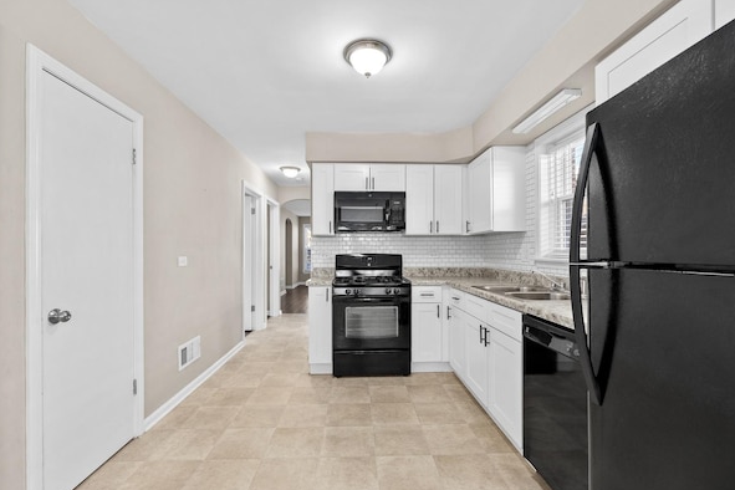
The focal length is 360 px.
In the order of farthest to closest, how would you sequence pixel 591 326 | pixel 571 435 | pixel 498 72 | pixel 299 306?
pixel 299 306 > pixel 498 72 > pixel 571 435 > pixel 591 326

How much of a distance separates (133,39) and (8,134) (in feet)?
3.30

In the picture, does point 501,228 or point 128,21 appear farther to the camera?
point 501,228

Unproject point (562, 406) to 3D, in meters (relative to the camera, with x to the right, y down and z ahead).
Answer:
(0.87, 0.72, 1.59)

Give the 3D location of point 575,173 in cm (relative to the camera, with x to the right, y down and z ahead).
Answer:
(157, -54, 269)

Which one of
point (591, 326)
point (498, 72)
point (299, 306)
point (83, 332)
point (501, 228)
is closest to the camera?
point (591, 326)

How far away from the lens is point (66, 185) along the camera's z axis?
1789 mm

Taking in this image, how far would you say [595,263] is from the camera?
3.41ft

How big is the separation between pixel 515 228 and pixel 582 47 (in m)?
1.72

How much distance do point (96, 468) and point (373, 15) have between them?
2966mm

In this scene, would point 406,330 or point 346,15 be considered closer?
point 346,15

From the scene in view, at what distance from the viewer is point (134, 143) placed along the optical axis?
2331 mm

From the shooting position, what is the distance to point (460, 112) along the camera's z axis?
3348mm

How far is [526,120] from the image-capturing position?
8.48 feet

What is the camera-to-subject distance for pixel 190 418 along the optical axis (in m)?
2.65

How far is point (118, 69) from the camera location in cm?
220

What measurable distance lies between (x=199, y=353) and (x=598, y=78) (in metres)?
3.58

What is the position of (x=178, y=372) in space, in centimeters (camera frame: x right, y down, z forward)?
(-155, 104, 290)

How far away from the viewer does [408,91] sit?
288cm

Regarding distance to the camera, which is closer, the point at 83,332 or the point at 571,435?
the point at 571,435

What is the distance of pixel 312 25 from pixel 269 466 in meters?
2.54

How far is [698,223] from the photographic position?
725mm

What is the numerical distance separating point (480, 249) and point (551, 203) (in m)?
1.29
